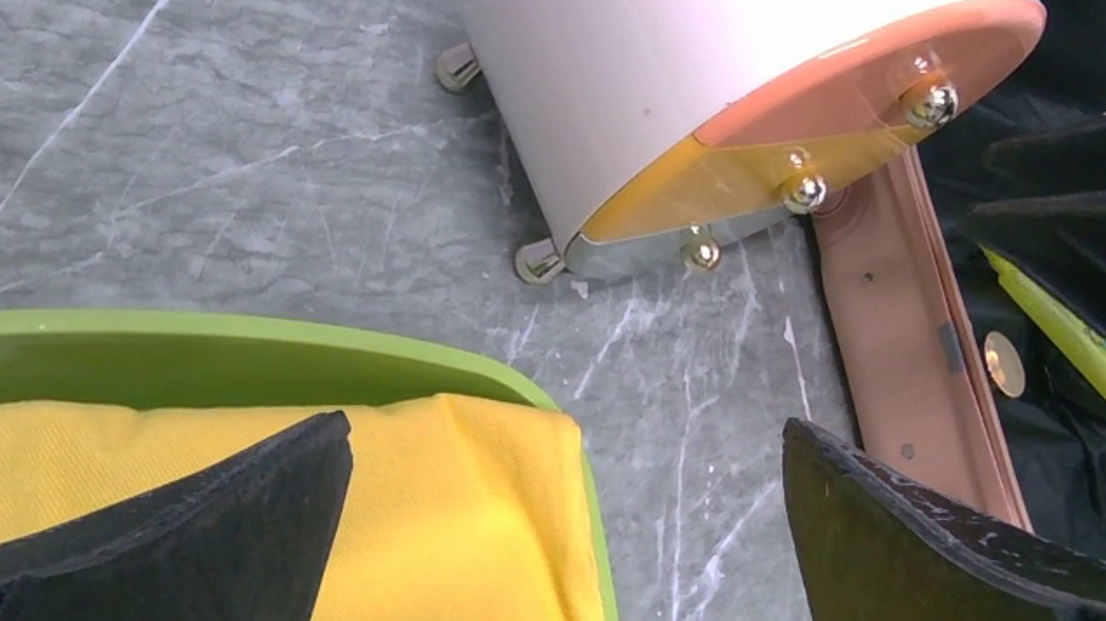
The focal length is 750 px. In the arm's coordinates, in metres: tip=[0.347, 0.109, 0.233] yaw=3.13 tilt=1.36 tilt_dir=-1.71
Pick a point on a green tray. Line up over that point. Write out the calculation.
Green tray: at (120, 357)
Where the gripper would land: (363, 538)
Error right in the picture: about -0.086 m
Error up in the picture: about 0.050 m
Picture right, in the arm's axes = (cos(yaw), sin(yaw)) = (cos(3.13), sin(3.13)) = (-1.000, 0.012)
Picture up, in the arm's axes = (-sin(yaw), cos(yaw)) = (-0.012, -1.000)
Move = error right * picture right + error up * picture up = -0.086 * (-1.000, 0.012) + 0.050 * (-0.012, -1.000) = (0.085, -0.051) m
New position = tip + move = (0.347, 0.109) + (0.085, -0.051) = (0.432, 0.058) m
Length of the move = sqrt(0.085^2 + (-0.051)^2) = 0.099 m
Already lined up (within 0.02 m)? 0.099 >= 0.02, so no
